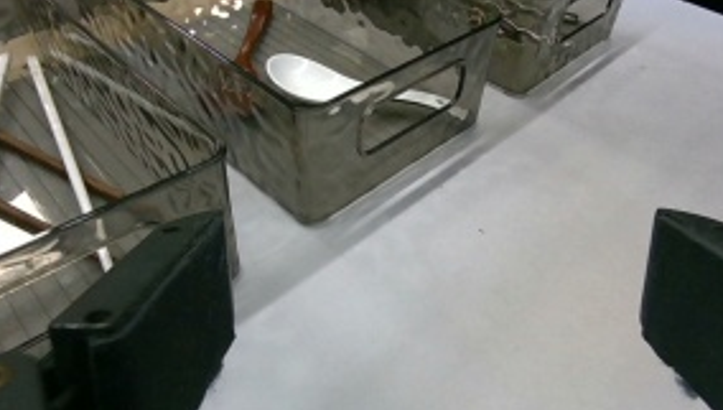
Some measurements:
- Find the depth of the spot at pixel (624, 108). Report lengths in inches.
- Around 15.4 in.
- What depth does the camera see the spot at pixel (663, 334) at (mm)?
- Around 88 mm.
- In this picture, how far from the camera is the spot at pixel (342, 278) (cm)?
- Around 27.5 cm.
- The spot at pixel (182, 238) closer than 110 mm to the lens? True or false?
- true
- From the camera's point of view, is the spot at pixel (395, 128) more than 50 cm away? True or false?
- false
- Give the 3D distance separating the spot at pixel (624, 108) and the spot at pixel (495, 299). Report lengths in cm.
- Looks like 21.1 cm.
